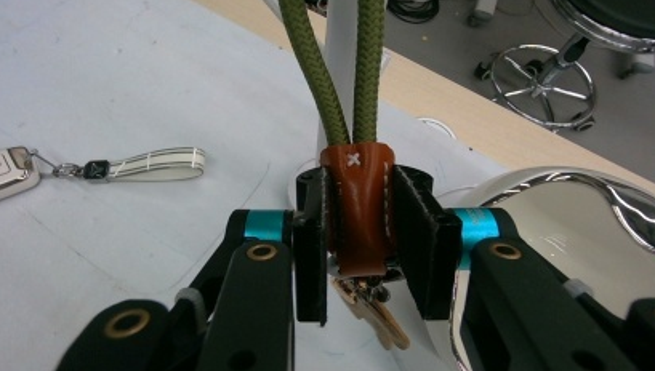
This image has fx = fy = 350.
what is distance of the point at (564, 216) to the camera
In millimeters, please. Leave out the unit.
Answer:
160
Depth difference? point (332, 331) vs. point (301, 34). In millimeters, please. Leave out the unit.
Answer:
131
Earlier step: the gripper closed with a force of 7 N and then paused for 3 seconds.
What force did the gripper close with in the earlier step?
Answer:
The gripper closed with a force of 7 N.
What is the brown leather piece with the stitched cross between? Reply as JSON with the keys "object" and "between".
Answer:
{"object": "brown leather piece", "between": "the two black gripper jaws"}
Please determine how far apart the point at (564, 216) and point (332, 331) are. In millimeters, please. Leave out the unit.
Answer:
151
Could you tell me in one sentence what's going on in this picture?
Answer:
A black gripper with teal bands is holding the brown leather part of a green cord keychain over a white tabletop, with another keychain lying to the left and a wheeled chair in the background.
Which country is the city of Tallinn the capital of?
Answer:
Estonia
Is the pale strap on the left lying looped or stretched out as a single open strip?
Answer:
It is looped, folded back on itself.
